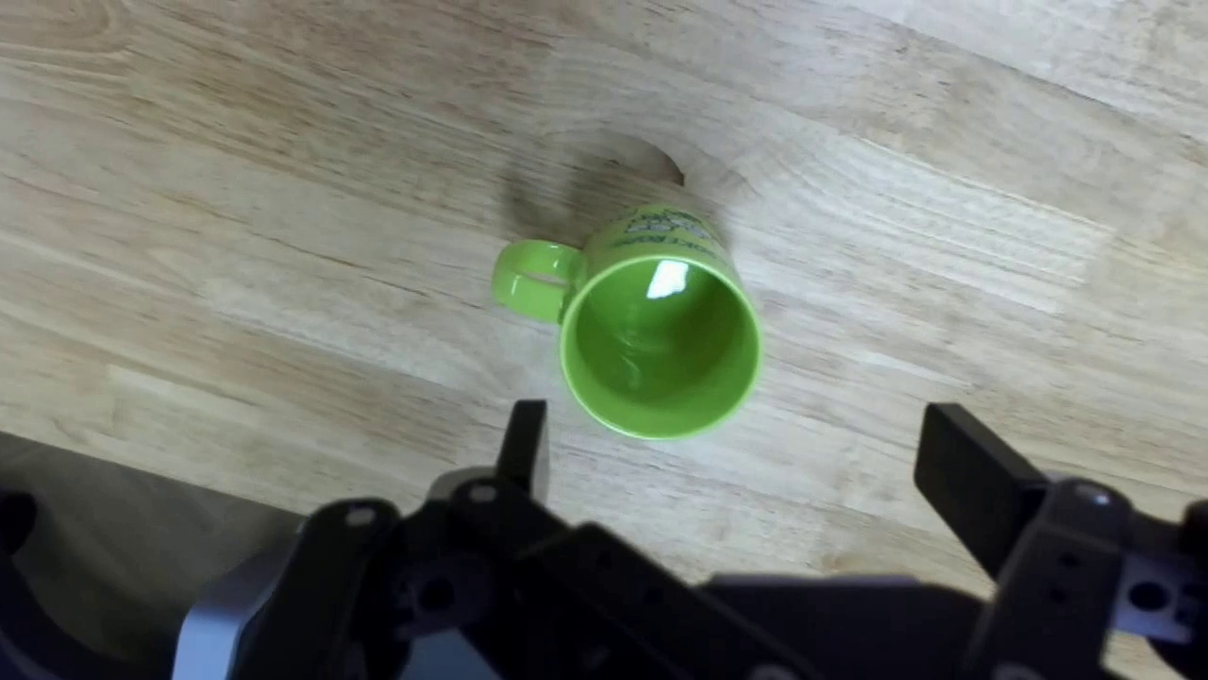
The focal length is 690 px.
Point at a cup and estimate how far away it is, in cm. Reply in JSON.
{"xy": [644, 298], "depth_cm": 37.4}
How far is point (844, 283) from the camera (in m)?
0.372
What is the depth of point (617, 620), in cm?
8.1
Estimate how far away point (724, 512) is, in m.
0.435
